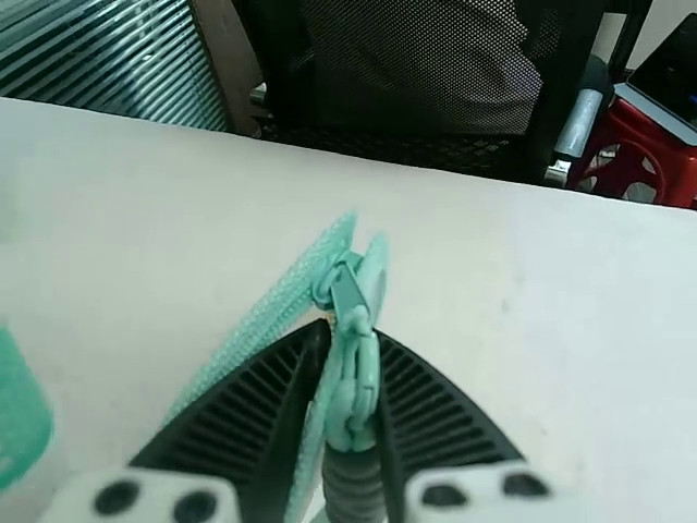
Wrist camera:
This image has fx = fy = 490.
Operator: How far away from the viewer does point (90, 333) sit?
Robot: 37.5 cm.
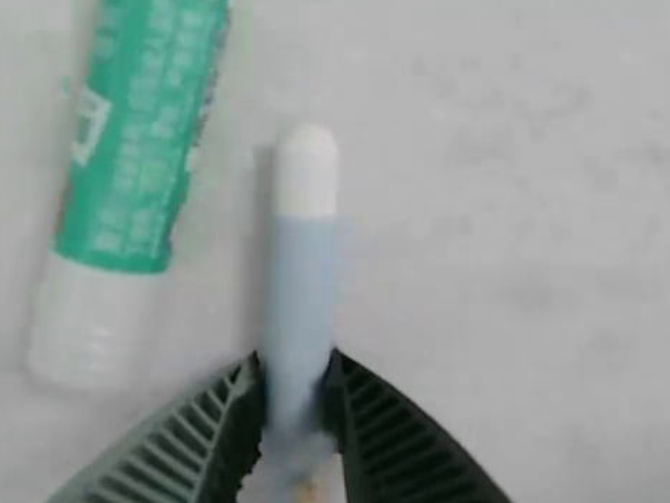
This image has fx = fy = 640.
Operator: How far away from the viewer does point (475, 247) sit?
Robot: 12.6 cm.
